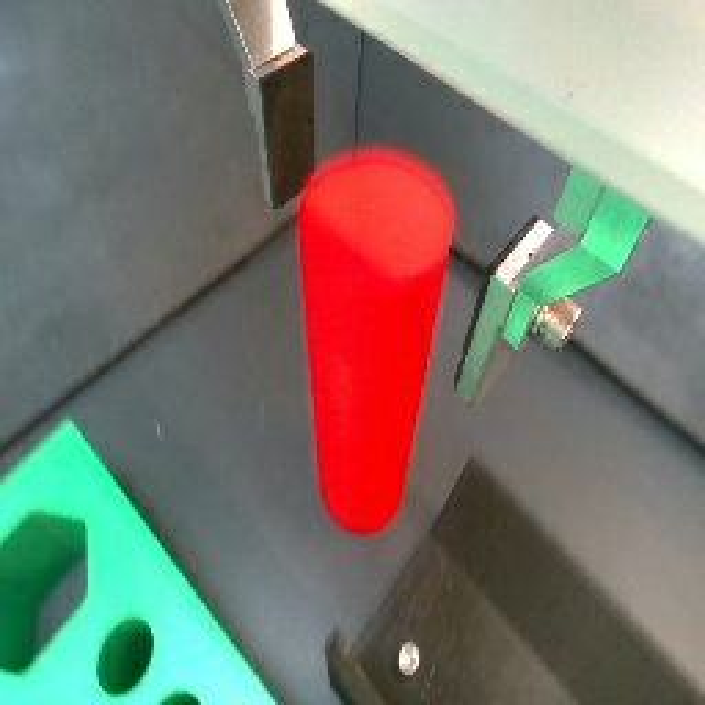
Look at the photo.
(1) Which of these two is further from the camera: the surface at 508,601, the surface at 152,373?
Solution: The surface at 152,373
(2) Find the distance between the surface at 271,673 and the camera. [centimetres]
Solution: Approximately 21.1 centimetres
(3) What is the true 3D distance from the surface at 42,119 to the surface at 152,373, in centimetres?
Solution: Approximately 13.4 centimetres
(4) How much farther off is the surface at 166,28 than the surface at 81,560, in centimetres?
Solution: Approximately 6.5 centimetres
(5) what is distance between the surface at 271,673 and the surface at 81,560
[centimetres]
Solution: Approximately 11.5 centimetres
(6) How much distance separates the camera from the surface at 23,158, in centimetres?
Solution: Approximately 25.9 centimetres
